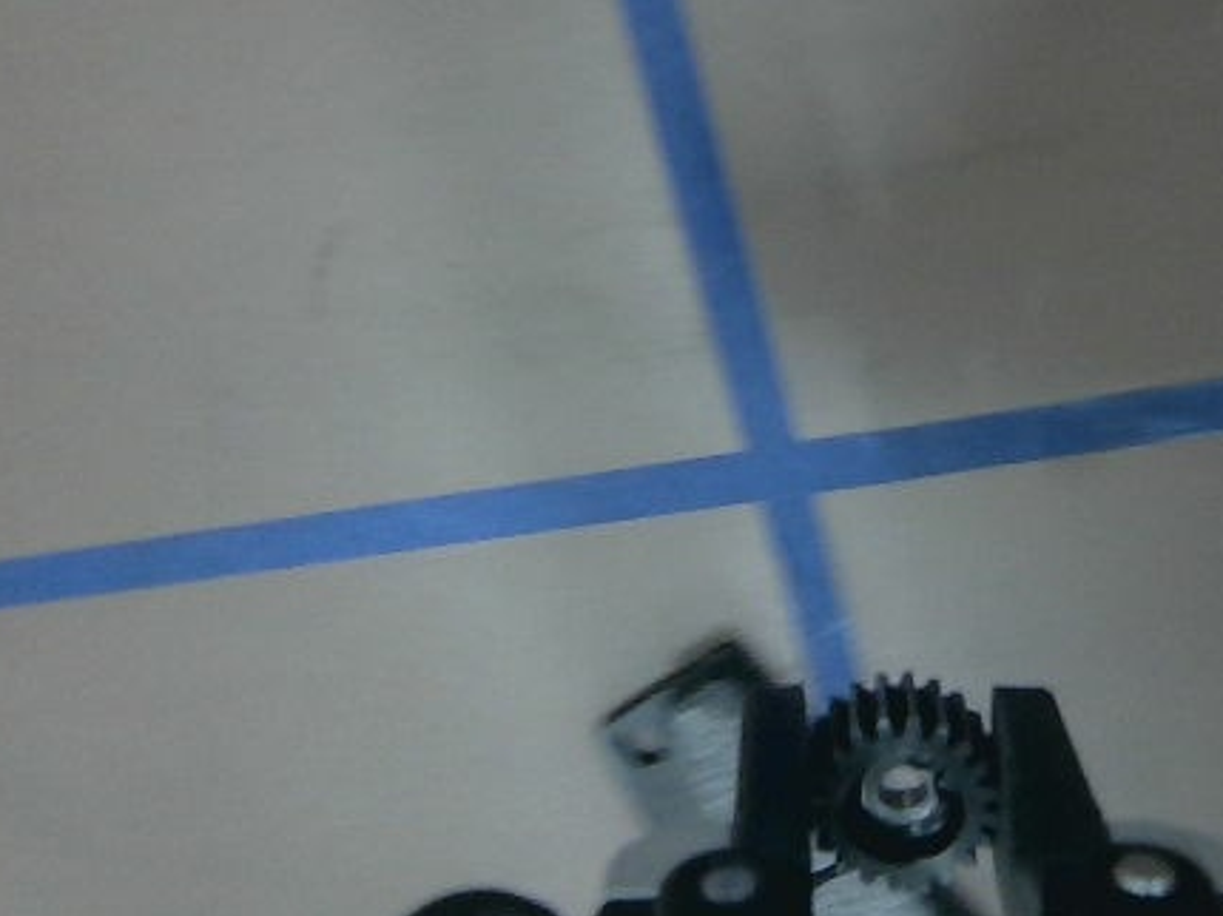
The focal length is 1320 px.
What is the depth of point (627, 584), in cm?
24.4
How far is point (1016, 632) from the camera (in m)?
0.240
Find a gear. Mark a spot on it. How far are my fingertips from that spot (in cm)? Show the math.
Where the fingertips would meet: pixel (897, 768), depth ≈ 16.0 cm
Gear: pixel (905, 772), depth ≈ 14.3 cm
Forward = object depth − fingertip depth = 14.3 − 16.0 = -1.7 cm
Right of the fingertips ≈ 0.0 cm
Down from the fingertips ≈ -0.6 cm
Straight-line distance = √(forward² + right² + down²) = √((-1.7)² + 0.0² + (-0.6)²) = 1.8 cm
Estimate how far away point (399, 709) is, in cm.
25.4
